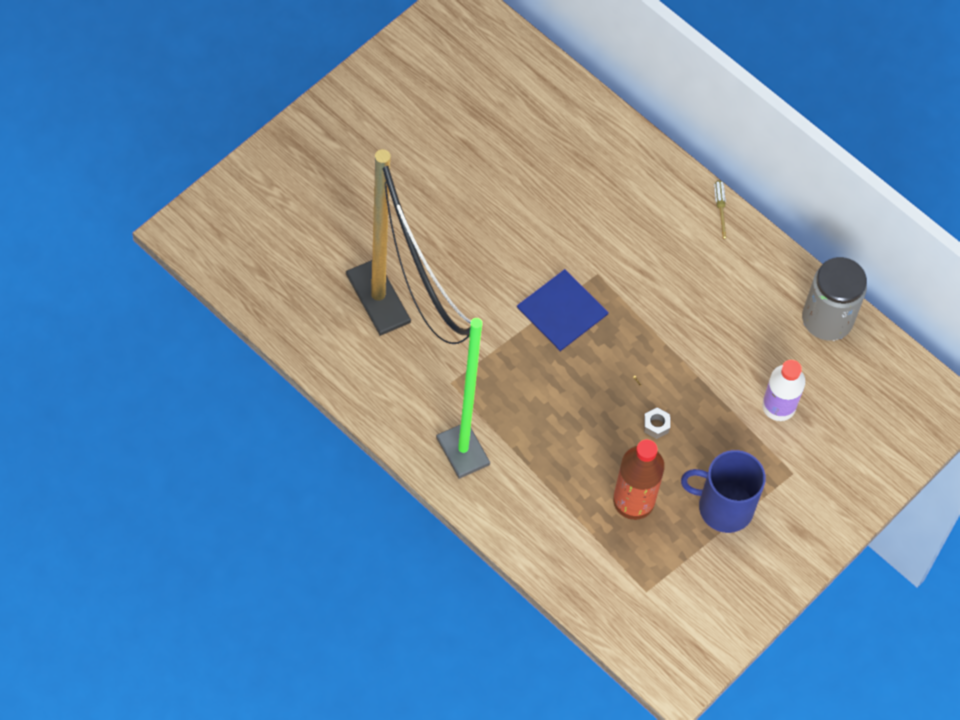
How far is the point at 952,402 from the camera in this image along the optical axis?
4039mm

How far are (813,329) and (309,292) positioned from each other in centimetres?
80.8

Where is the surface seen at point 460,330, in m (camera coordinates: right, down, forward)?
(-0.028, -0.042, 3.661)

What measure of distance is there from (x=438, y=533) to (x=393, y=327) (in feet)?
2.715

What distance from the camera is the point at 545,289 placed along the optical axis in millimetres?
4087

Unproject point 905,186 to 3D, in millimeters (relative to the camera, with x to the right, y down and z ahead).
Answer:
(866, -353, 5173)

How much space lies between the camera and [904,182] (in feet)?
16.987

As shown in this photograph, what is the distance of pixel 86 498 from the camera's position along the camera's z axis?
4765mm

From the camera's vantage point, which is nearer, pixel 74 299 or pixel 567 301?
pixel 567 301

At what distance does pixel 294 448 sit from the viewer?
4.835m

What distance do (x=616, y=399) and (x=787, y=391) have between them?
0.897 ft

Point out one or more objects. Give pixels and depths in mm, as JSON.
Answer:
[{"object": "bottle", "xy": [639, 481], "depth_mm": 3798}, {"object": "nut", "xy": [660, 417], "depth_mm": 3988}]

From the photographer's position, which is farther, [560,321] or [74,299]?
[74,299]

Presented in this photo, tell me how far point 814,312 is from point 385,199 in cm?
73.2

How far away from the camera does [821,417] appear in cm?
401.4

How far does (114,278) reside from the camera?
498.3 centimetres

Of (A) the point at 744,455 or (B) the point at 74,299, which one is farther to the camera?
(B) the point at 74,299

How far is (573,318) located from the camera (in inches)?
160.07
